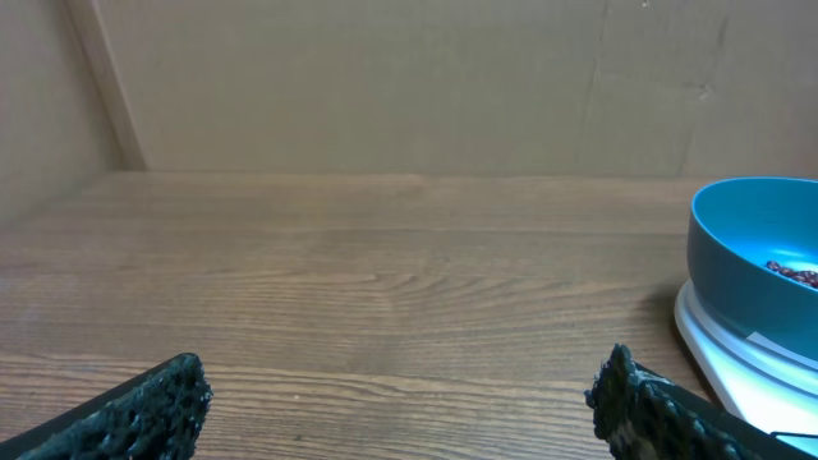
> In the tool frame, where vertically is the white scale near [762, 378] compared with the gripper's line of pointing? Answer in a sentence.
Relative to where the jaws point in the wrist view, the white scale is 12.6 cm down.
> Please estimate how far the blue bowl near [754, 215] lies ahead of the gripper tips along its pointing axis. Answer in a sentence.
Counting only the direction the gripper points, the blue bowl is ahead of the jaw tips by 23.4 cm.
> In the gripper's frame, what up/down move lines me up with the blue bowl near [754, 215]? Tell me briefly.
It's 6.3 cm down in the gripper's frame.
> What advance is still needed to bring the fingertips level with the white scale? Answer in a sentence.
Counting only the direction the gripper points, the white scale is ahead of the jaw tips by 12.2 cm.
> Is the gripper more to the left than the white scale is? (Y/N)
Y
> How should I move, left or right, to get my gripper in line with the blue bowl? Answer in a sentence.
From the hand's current position, the blue bowl is to the right.
